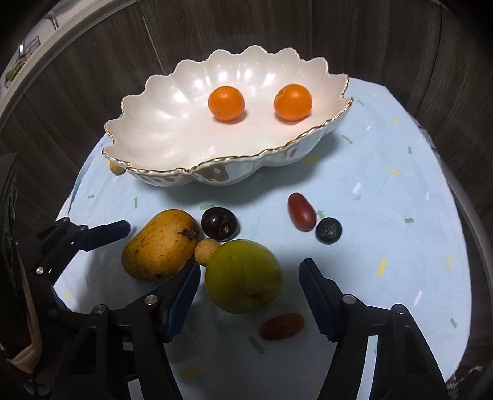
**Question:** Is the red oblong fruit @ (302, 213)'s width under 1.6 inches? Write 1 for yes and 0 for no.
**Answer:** 1

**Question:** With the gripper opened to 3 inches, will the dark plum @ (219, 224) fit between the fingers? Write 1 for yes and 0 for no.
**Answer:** 1

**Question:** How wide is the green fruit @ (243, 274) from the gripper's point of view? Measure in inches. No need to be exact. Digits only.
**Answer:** 2

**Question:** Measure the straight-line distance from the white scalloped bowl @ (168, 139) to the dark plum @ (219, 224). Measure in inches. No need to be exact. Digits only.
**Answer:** 6

